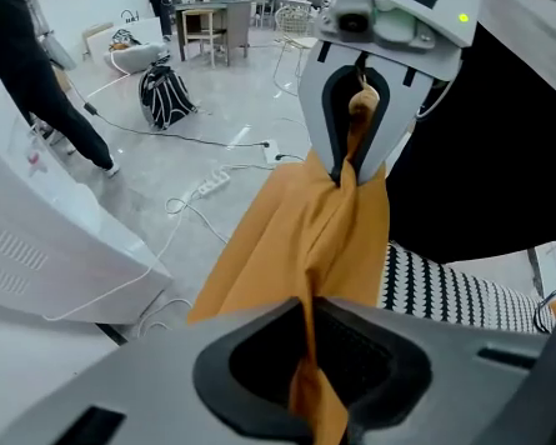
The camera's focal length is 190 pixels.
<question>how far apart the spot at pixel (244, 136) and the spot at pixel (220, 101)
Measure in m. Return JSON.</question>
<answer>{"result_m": 0.56}</answer>
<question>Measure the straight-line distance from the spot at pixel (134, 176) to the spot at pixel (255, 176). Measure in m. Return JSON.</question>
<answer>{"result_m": 0.81}</answer>
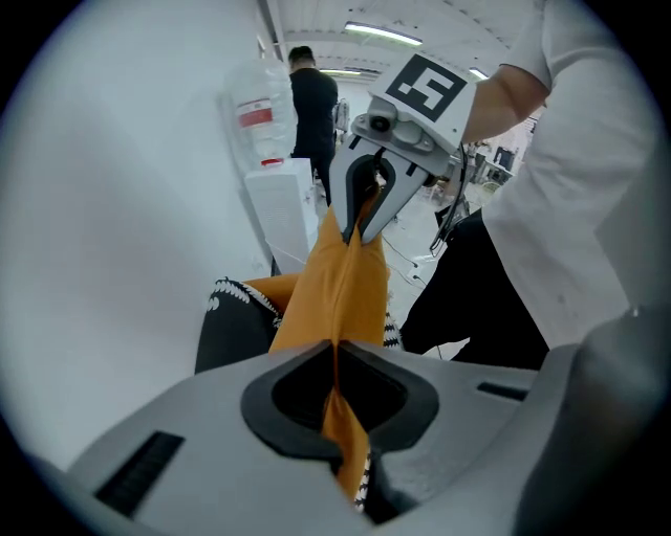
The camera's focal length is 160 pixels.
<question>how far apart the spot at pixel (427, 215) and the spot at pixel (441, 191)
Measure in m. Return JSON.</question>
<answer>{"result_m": 1.00}</answer>
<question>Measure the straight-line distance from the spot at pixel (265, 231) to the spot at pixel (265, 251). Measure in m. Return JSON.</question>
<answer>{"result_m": 0.25}</answer>
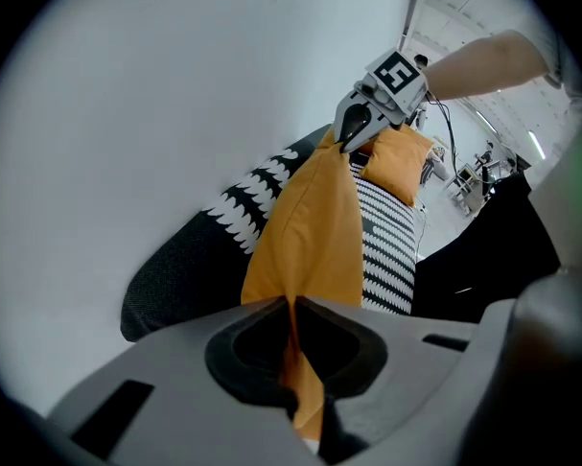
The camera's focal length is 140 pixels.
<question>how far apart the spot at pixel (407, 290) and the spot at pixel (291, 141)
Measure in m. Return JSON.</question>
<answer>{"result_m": 0.67}</answer>
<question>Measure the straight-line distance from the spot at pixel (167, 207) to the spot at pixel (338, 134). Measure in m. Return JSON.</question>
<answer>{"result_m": 0.30}</answer>
